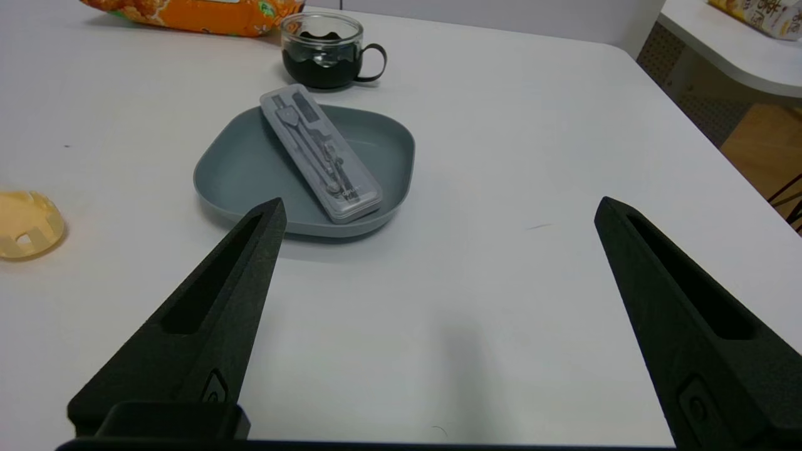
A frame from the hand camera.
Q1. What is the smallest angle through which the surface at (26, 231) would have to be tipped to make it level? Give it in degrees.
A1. 14

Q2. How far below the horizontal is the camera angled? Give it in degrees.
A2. 44

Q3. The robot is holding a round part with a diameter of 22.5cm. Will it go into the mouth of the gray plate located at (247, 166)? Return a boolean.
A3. False

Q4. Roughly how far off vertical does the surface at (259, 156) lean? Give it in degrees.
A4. 84

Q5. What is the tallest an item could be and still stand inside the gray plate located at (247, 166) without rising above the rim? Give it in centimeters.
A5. 1.8

